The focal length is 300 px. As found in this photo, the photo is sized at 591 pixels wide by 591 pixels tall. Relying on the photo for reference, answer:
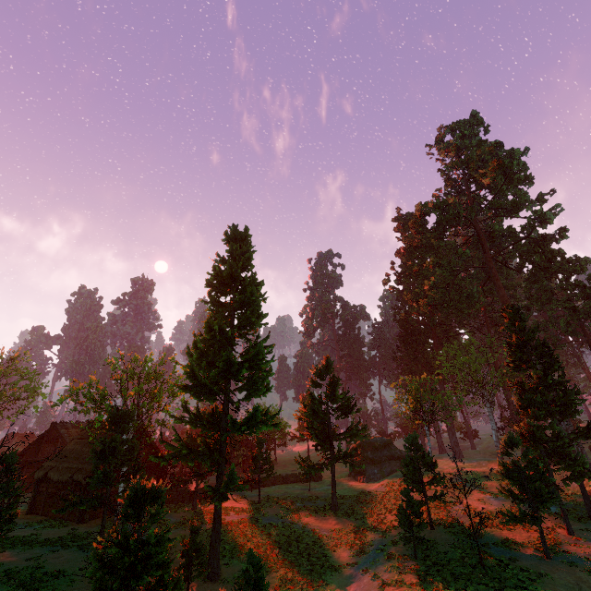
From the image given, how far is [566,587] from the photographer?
13492mm

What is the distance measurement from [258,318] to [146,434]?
2018 cm

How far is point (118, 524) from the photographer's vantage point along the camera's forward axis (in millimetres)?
23969

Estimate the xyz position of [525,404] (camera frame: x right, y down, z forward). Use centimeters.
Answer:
(1773, 835, 2273)

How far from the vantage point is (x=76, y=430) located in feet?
138

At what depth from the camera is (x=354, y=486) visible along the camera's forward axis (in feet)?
117

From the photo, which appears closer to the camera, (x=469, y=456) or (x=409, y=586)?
(x=409, y=586)

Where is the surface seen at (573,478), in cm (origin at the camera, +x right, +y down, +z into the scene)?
(1843, 1213, 1956)

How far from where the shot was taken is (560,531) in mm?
19797

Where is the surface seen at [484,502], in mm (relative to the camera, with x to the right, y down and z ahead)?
(15847, 17397, 24797)

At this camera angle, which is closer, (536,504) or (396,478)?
(536,504)

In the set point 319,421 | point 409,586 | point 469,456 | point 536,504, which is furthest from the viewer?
point 469,456

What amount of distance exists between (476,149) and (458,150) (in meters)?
4.21

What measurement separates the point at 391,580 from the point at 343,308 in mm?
63075

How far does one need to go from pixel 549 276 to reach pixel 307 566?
49.3 metres

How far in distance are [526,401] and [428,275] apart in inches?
1099

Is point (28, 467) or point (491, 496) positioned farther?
point (28, 467)

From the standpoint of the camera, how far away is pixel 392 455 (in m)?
36.6

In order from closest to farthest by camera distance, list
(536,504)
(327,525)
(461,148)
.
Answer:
(536,504) → (327,525) → (461,148)

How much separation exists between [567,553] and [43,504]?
133 ft

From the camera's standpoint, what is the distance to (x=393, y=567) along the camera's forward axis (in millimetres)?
16766

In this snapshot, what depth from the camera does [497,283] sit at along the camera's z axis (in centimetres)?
3978

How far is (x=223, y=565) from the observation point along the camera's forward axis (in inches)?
760
